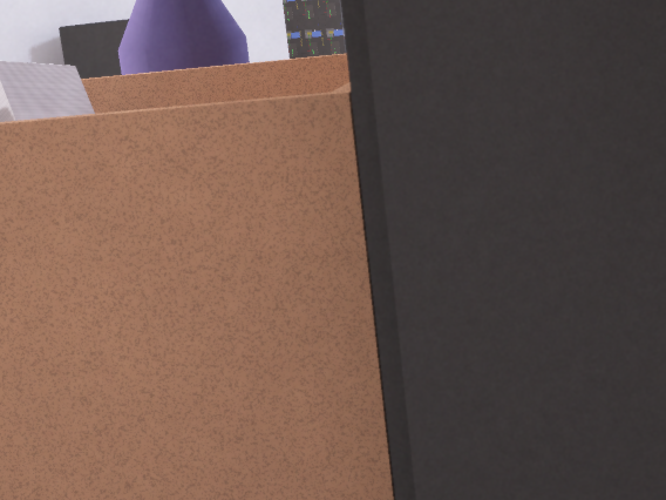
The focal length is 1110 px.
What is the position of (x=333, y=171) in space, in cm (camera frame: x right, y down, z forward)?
(0.0, -3.0, 42.4)

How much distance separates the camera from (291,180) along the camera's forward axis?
0.428 meters

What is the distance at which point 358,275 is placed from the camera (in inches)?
17.01

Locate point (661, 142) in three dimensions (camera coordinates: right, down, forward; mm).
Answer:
(93, -30, 312)

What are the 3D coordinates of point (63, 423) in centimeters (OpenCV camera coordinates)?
(-11.3, 7.3, 47.3)

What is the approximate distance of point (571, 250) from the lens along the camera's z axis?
32.6 centimetres

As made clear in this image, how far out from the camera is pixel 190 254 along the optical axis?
444 mm

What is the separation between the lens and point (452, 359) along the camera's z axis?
1.124ft

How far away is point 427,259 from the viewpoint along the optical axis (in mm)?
337

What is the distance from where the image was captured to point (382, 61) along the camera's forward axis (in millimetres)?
325

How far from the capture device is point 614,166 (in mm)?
317

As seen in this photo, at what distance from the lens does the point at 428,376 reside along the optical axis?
1.134 ft
